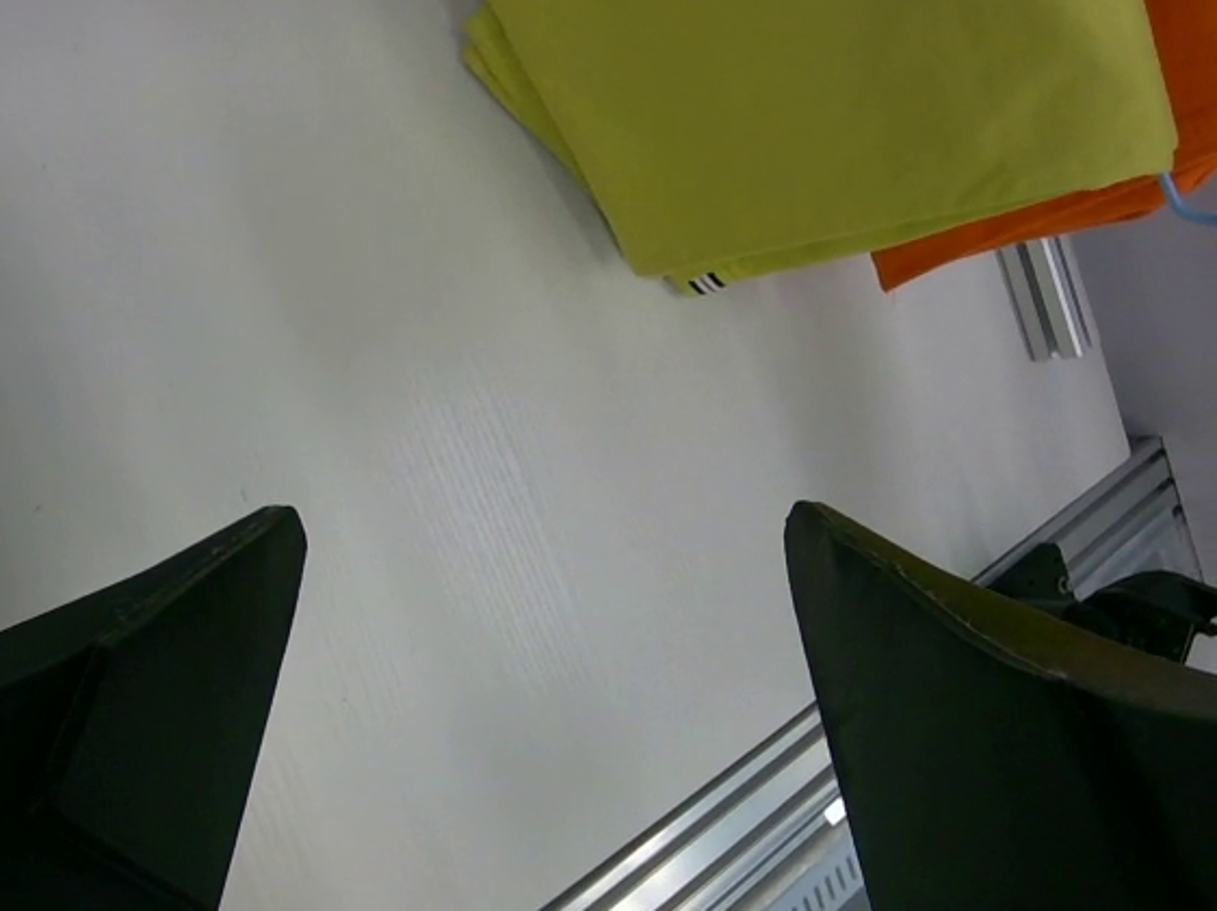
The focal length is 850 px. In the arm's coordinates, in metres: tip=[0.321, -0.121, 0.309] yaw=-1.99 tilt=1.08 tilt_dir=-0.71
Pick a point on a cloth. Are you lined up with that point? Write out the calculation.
Cloth: pixel (1185, 7)
Spot straight below the gripper: (257, 528)
Gap right in the picture ≈ 0.313 m
Gap up in the picture ≈ 0.212 m
Picture right, in the arm's axes = (cos(yaw), sin(yaw)) = (cos(-1.99), sin(-1.99)) = (-0.407, -0.913)
Picture up, in the arm's axes = (-sin(yaw), cos(yaw)) = (0.913, -0.407)
Move = gap right × picture right + gap up × picture up = 0.313 × (-0.407, -0.913) + 0.212 × (0.913, -0.407) = (0.066, -0.372) m
Target = tip + move = (0.321, -0.121) + (0.066, -0.372) = (0.387, -0.493) m
Length of the move = √(0.066² + (-0.372)²) = 0.378 m
Lined up (within 0.02 m)? 0.378 ≥ 0.02, so no
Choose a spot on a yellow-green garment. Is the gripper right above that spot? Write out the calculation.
Yellow-green garment: pixel (780, 78)
Spot straight below the gripper: (257, 528)
Gap right in the picture ≈ 0.182 m
Gap up in the picture ≈ 0.194 m
Picture right, in the arm's axes = (cos(yaw), sin(yaw)) = (cos(-1.99), sin(-1.99)) = (-0.407, -0.913)
Picture up, in the arm's axes = (-sin(yaw), cos(yaw)) = (0.913, -0.407)
Move = gap right × picture right + gap up × picture up = 0.182 × (-0.407, -0.913) + 0.194 × (0.913, -0.407) = (0.103, -0.245) m
Target = tip + move = (0.321, -0.121) + (0.103, -0.245) = (0.424, -0.366) m
Length of the move = √(0.103² + (-0.245)²) = 0.266 m
Lined up (within 0.02 m)? 0.266 ≥ 0.02, so no
